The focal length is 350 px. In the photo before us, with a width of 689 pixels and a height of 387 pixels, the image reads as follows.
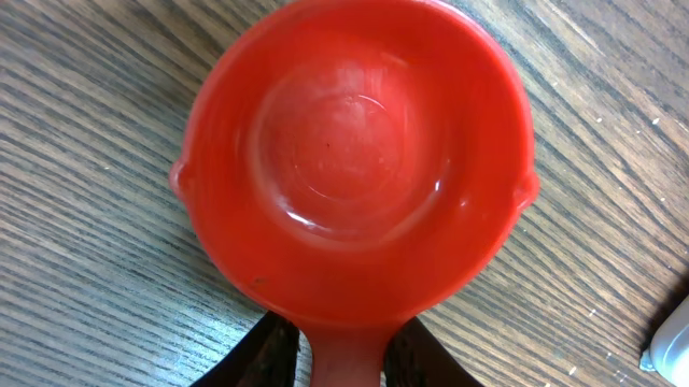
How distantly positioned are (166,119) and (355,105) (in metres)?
0.047

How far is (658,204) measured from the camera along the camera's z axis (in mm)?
113

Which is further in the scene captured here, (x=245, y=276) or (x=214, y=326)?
(x=214, y=326)

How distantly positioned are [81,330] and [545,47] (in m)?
0.150

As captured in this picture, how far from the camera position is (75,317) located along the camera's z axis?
0.308 ft

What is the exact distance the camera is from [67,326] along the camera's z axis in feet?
0.309

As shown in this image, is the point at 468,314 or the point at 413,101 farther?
the point at 468,314

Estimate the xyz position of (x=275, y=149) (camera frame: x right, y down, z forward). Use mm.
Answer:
(-18, -11, 87)

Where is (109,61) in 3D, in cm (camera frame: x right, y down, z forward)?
(-5.6, -3.1, 8.2)

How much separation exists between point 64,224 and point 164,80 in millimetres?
45

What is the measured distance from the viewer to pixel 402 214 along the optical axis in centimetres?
9.5

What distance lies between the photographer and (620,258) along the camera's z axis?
11.5cm

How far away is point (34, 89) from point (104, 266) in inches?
1.80

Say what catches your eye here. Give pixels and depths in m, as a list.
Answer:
- empty red scoop [355,161]: 0.090 m

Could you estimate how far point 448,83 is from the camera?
8.5 centimetres

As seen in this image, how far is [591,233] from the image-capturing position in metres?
0.112

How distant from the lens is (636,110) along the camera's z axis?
0.343 ft
